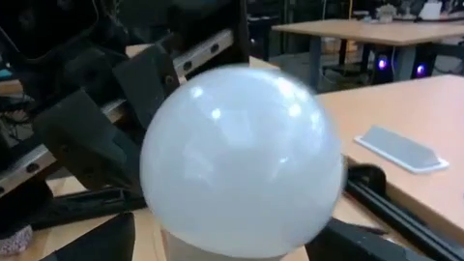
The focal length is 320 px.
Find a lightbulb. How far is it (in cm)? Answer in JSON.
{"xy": [242, 184], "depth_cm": 6.8}
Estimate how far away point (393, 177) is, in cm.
56.2
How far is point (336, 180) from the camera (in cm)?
7.6
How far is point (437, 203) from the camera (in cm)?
48.8
